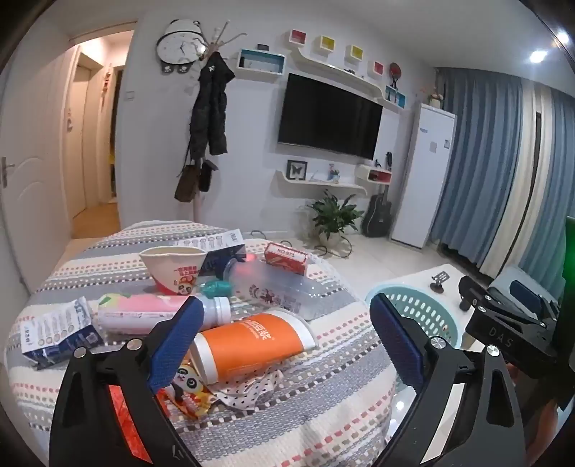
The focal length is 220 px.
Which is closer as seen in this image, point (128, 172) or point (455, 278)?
point (455, 278)

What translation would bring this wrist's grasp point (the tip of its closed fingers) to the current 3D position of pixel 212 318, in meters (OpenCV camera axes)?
(-0.087, 0.058, 0.103)

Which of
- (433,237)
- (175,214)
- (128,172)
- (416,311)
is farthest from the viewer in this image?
(433,237)

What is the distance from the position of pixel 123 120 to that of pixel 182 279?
170.2cm

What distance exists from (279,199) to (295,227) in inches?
13.44

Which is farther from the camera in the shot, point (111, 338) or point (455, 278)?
point (455, 278)

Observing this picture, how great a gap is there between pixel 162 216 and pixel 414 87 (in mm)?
3122

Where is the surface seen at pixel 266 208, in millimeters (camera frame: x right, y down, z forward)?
(-185, -263, 1964)

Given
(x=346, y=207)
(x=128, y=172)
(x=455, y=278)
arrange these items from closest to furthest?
(x=455, y=278) → (x=128, y=172) → (x=346, y=207)

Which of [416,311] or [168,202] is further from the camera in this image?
[168,202]

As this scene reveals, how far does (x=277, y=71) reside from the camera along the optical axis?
140.8cm

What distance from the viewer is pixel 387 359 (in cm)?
25.2

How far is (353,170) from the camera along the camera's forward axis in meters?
2.145

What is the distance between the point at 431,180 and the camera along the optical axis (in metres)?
2.025

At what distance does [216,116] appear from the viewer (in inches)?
42.91

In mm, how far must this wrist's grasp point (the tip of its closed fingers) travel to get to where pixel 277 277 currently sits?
173

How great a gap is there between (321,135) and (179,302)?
1.880 m

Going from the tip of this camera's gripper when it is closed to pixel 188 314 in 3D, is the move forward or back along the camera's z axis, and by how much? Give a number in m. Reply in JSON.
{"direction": "back", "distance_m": 0.040}

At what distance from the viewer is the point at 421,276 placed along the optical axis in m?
1.078

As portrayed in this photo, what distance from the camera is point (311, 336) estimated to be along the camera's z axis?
0.208 m

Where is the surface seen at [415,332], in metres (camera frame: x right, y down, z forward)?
(0.052, 0.039, 0.073)

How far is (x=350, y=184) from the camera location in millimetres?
2156

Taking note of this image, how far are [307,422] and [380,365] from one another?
0.425 ft

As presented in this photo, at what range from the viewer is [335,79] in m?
1.621

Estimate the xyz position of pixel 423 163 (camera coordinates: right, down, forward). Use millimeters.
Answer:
(1501, -812, 2008)

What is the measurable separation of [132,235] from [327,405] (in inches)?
18.75

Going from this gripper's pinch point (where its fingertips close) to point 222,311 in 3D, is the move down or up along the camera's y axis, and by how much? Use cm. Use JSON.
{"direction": "down", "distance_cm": 5.1}
